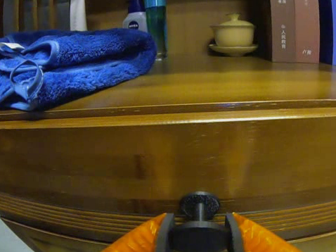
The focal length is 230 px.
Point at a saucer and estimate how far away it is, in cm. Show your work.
Pixel: (234, 51)
Endpoints: (211, 49), (255, 49)
Span in the image = 255 - 211 = 44 px
Real span ≈ 7.2 cm
Distance = focal length * real span / span in the image = 230 * 7.2 / 44 = 37.6 cm
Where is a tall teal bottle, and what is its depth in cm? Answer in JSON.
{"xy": [155, 23], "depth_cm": 34.9}
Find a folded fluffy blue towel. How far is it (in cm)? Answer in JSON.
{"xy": [63, 67], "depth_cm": 15.5}
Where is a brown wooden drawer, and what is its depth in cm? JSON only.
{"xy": [196, 160], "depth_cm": 12.7}
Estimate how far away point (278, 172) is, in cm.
13.0
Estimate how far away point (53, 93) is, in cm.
13.4
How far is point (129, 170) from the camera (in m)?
0.130
